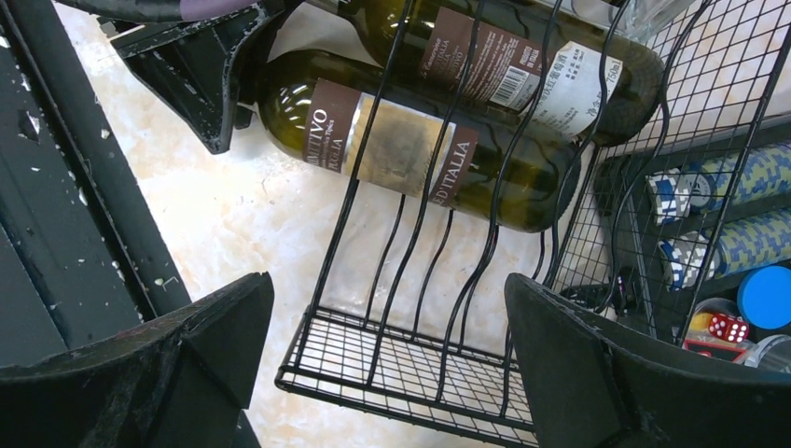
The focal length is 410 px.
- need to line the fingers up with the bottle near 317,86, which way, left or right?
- Left
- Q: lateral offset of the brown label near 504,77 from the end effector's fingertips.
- 0.074 meters right
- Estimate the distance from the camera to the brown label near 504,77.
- Roughly 0.260 meters
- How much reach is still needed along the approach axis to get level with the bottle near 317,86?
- Roughly 0.137 meters
